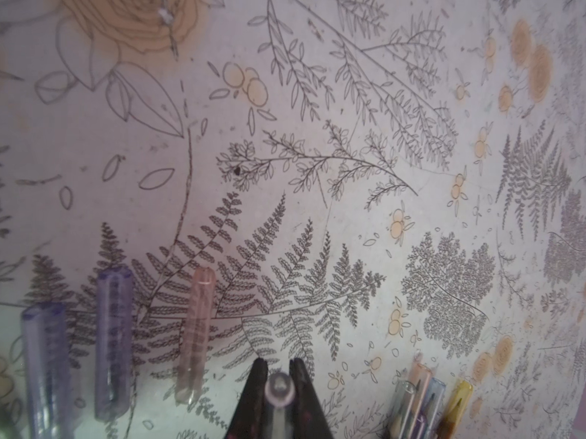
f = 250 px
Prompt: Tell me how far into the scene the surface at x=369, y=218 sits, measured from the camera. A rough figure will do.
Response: Depth: 136 millimetres.

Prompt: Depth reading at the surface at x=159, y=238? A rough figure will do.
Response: 86 millimetres or so.

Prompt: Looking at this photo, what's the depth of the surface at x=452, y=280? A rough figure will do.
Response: It's 184 millimetres away.

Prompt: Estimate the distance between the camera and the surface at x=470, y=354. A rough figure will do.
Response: Depth: 212 millimetres.

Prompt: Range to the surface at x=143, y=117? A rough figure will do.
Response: I'd say 80 millimetres.

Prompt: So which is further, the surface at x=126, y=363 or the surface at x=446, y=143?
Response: The surface at x=446, y=143 is the farther one.

